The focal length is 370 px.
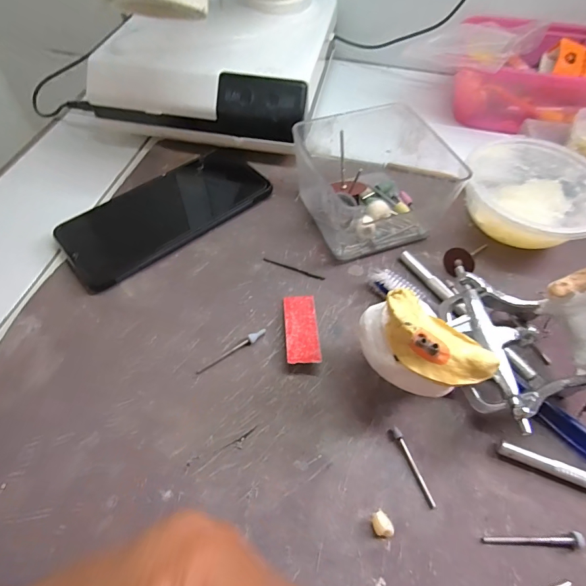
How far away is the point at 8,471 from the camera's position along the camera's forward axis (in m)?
0.202

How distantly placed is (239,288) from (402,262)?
12.4 cm

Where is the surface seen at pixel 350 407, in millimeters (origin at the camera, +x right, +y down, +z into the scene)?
(34, 68, 222)

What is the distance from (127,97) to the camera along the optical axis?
0.316 m

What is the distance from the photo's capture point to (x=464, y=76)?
37.3 cm

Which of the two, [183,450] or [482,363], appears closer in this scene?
[482,363]

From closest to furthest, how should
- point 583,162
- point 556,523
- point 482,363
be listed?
point 482,363, point 556,523, point 583,162

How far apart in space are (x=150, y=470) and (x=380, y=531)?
123mm

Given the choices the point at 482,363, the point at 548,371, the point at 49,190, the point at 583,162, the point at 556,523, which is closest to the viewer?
the point at 482,363

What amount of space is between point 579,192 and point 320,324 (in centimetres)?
21.2

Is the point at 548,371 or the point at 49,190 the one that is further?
the point at 49,190

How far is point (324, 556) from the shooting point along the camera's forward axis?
0.597 feet

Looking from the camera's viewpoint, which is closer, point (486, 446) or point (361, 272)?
point (486, 446)

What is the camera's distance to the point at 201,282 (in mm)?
271

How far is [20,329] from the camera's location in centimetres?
24.3

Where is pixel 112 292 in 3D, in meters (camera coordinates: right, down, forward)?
(-0.127, 0.000, 0.263)

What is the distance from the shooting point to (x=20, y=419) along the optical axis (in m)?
0.217

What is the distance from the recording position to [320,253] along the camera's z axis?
28.6 centimetres

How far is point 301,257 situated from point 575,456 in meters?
0.207

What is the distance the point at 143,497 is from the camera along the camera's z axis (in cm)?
19.5

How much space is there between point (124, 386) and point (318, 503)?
13.2 cm

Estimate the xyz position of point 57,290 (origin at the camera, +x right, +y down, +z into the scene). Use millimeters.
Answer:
(-165, -2, 261)

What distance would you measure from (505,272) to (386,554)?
0.685ft
